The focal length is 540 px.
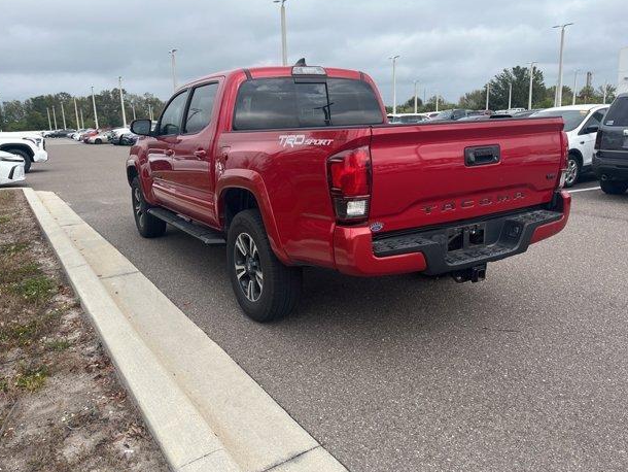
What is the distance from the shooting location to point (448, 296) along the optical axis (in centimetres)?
462

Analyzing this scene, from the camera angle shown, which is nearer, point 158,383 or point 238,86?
point 158,383

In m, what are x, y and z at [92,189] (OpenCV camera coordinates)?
(-5.45, -1.15, 13.25)

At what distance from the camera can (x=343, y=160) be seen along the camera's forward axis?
3002 millimetres

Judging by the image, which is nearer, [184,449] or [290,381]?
[184,449]

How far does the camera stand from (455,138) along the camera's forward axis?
335 centimetres

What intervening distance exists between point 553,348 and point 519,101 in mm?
78476

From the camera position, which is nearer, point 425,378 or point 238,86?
point 425,378

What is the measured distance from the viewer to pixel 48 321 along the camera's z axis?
410cm

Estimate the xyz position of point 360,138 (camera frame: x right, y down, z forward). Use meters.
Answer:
(0.26, -0.54, 2.97)

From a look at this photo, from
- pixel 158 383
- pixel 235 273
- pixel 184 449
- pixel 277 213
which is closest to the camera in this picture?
pixel 184 449

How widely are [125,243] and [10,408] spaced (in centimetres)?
421

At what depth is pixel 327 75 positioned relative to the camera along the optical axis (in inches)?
202

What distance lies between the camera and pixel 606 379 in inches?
125

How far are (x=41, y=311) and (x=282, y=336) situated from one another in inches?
77.7

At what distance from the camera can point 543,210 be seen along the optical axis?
13.5 ft

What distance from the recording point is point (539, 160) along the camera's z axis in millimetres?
3824

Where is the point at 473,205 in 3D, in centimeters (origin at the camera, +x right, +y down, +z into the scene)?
(106, -20, 358)

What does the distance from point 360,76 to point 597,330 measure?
319cm

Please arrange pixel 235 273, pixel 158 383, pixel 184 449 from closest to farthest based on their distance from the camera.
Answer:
1. pixel 184 449
2. pixel 158 383
3. pixel 235 273

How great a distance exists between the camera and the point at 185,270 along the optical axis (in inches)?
223

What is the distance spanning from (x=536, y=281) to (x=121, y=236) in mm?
5374

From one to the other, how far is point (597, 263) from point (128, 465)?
485 centimetres
